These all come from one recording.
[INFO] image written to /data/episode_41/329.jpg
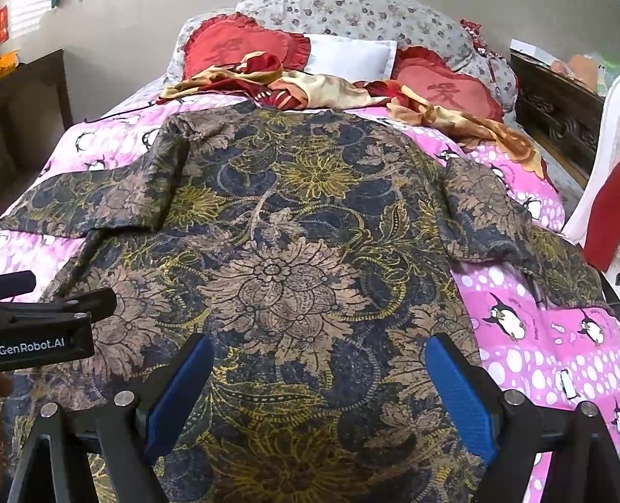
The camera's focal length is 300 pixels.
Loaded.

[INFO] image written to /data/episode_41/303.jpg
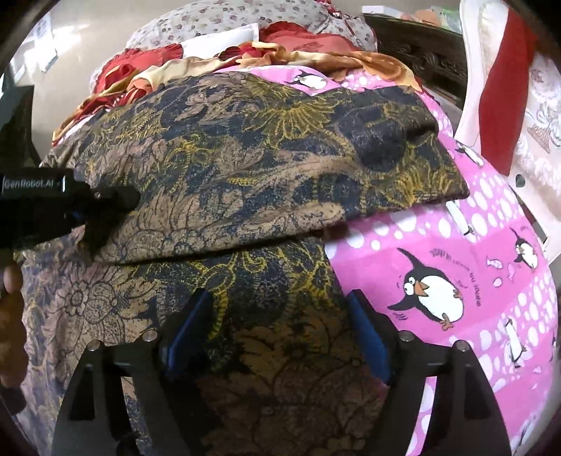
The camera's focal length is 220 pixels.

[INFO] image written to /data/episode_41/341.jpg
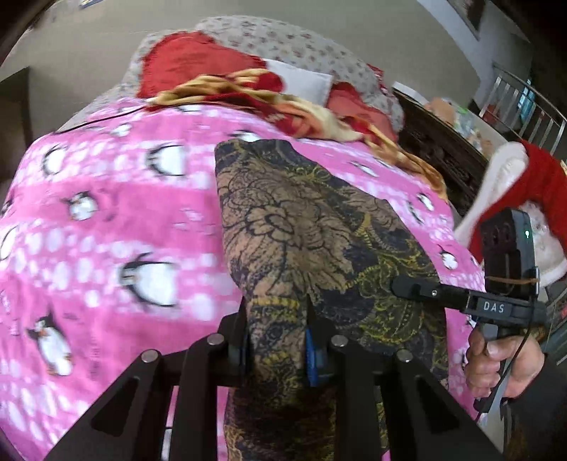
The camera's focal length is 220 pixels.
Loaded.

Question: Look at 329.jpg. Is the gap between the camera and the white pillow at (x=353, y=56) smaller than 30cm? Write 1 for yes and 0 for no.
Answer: 0

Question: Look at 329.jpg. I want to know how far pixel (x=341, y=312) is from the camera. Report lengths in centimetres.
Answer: 25.0cm

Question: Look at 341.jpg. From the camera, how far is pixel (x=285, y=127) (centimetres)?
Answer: 32.0cm

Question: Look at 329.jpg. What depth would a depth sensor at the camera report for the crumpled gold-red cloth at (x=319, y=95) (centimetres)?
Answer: 47.2cm

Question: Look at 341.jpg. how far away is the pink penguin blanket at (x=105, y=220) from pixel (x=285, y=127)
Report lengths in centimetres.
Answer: 29.3cm

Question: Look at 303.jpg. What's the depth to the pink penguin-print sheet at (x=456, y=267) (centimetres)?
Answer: 11.1cm

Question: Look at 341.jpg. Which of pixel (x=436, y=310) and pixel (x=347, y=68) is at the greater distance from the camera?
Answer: Pixel (x=347, y=68)

